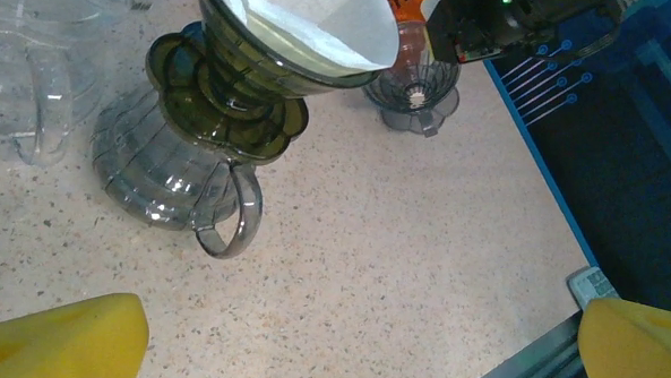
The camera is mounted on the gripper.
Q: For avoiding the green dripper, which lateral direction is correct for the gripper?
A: right
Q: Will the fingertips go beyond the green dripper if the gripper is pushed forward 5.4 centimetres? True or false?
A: False.
